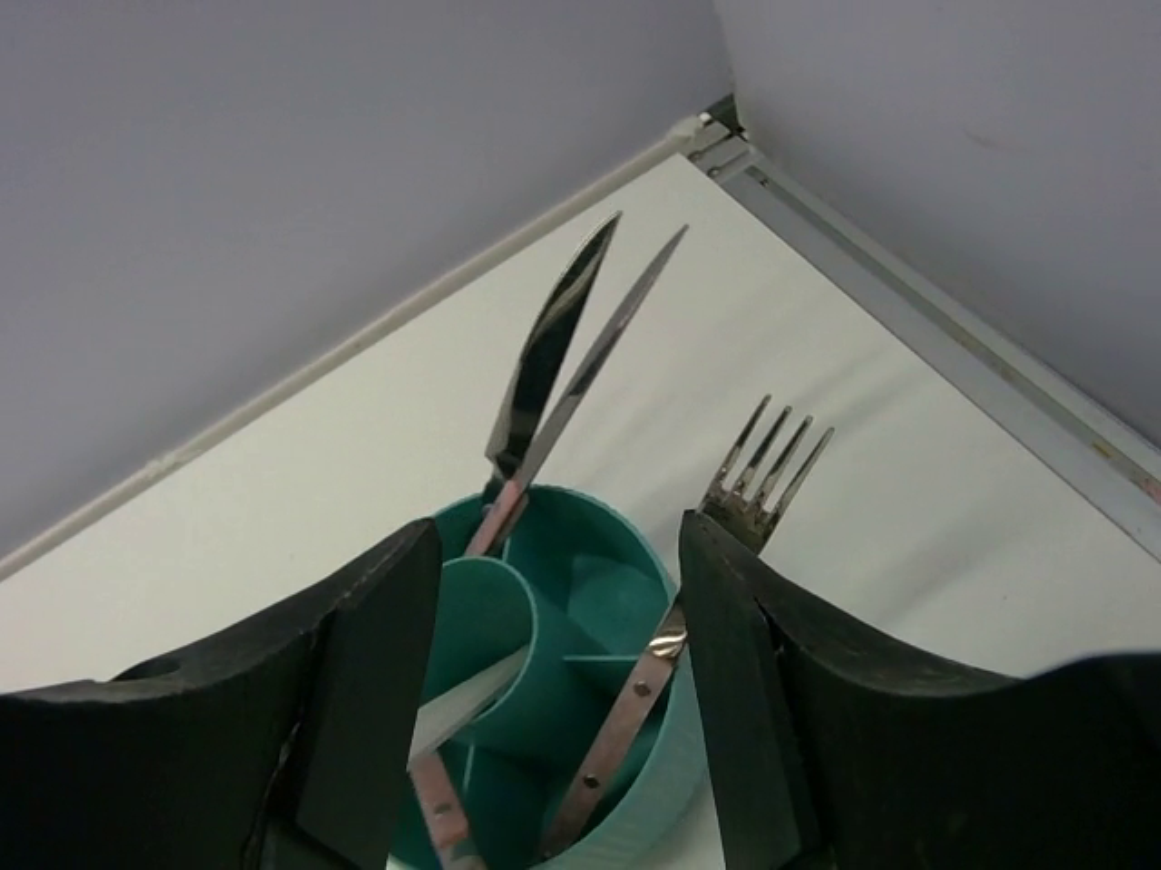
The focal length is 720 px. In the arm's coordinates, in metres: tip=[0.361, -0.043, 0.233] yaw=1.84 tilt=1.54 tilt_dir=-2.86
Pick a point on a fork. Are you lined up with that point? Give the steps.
Fork: at (614, 738)
Going straight down, the gripper lands at: (758, 765)
Offset right in the image: about -0.031 m
Offset up in the image: about -0.009 m, after correcting for the viewing angle (in raw pixels, the point is above the landing spot)
Image right, in the arm's axes = (cos(yaw), sin(yaw)) = (cos(1.84), sin(1.84)) = (-0.266, 0.964)
Image up, in the arm's axes = (-sin(yaw), cos(yaw)) = (-0.964, -0.266)
Move = offset right * image right + offset up * image up = -0.031 * (-0.266, 0.964) + (-0.009) * (-0.964, -0.266) = (0.017, -0.027) m
Target = tip + move = (0.361, -0.043) + (0.017, -0.027) = (0.378, -0.070) m
Length of the move = sqrt(0.017^2 + (-0.027)^2) = 0.032 m
Lined up (within 0.02 m)? 0.032 >= 0.02, so no
